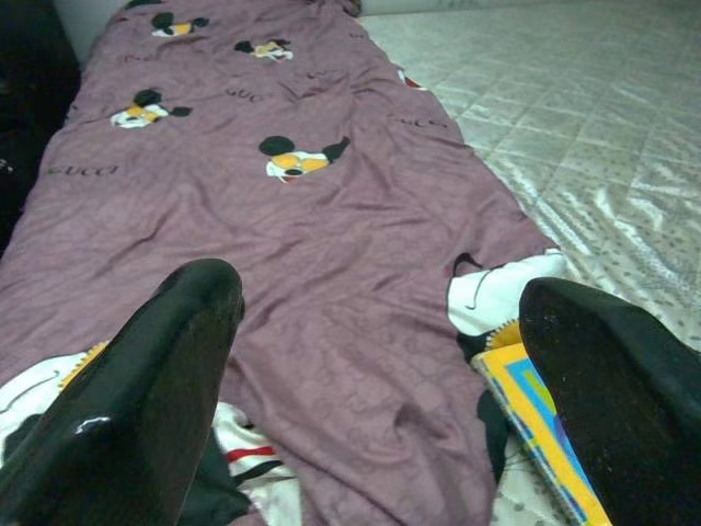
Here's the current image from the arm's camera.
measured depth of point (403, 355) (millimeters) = 354
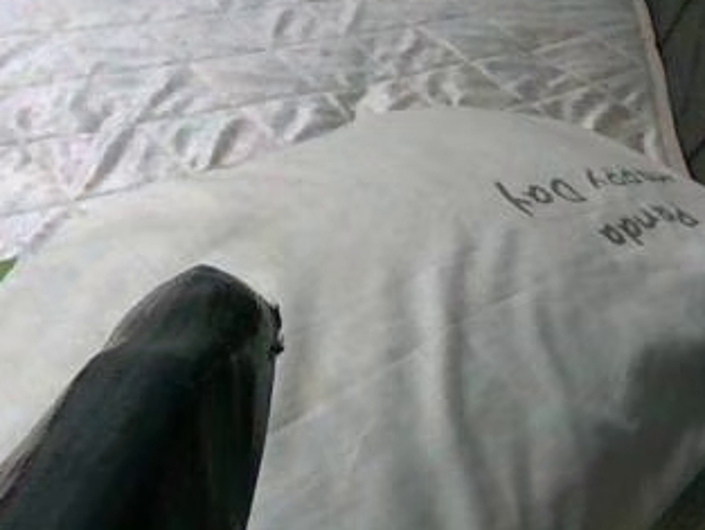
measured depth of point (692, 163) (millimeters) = 837
